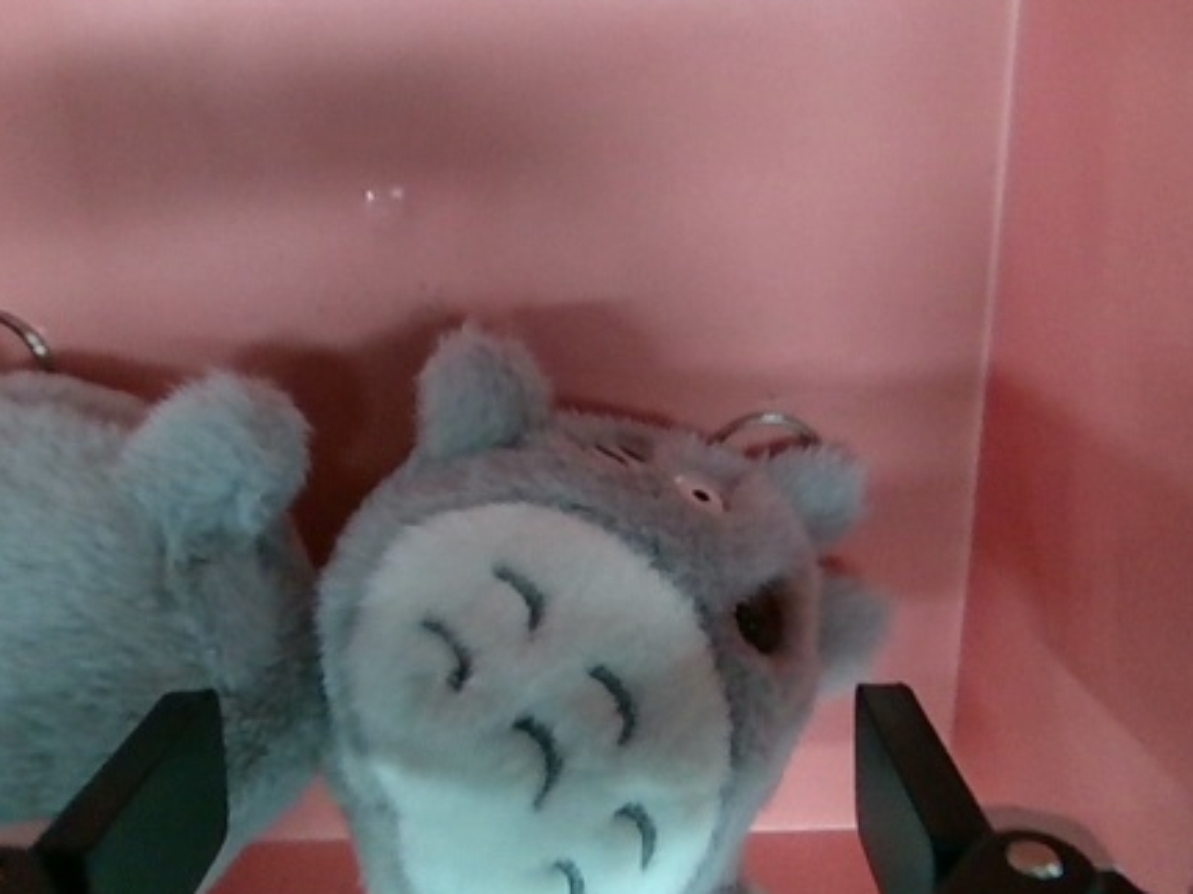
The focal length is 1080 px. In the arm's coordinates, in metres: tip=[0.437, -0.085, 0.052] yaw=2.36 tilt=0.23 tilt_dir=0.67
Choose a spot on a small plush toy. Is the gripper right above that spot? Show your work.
Small plush toy: pixel (588, 624)
Spot straight below the gripper: (538, 706)
Offset right in the image ≈ 0.008 m
Offset up in the image ≈ 0.019 m
Image right, in the arm's axes = (cos(yaw), sin(yaw)) = (cos(2.36), sin(2.36)) = (-0.710, 0.704)
Image up, in the arm's axes = (-sin(yaw), cos(yaw)) = (-0.704, -0.710)
Move = offset right × image right + offset up × image up = 0.008 × (-0.710, 0.704) + 0.019 × (-0.704, -0.710) = (-0.019, -0.008) m
New position = tip + move = (0.437, -0.085) + (-0.019, -0.008) = (0.418, -0.093) m
Distance to move = √((-0.019)² + (-0.008)²) = 0.021 m
Lined up (within 0.02 m)? 0.021 ≥ 0.02, so no
